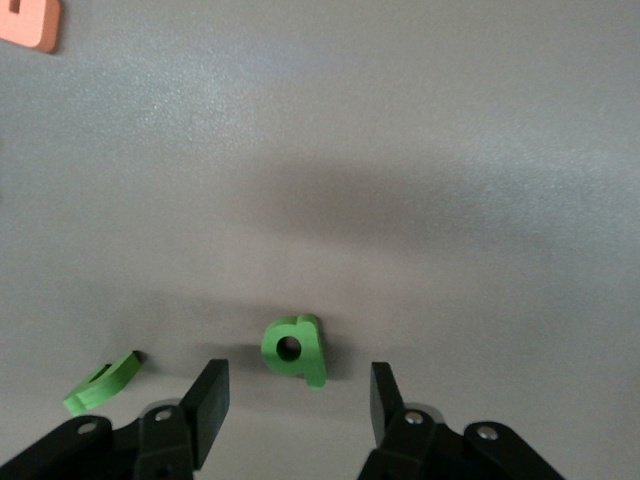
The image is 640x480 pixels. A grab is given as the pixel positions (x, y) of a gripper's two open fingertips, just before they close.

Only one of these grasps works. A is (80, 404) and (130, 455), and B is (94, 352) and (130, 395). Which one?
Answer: B

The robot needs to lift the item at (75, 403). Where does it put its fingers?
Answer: [[92, 343], [133, 402]]

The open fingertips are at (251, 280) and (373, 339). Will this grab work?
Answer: No

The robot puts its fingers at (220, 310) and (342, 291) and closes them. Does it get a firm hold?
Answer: No

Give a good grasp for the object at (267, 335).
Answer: [[239, 316], [356, 377]]

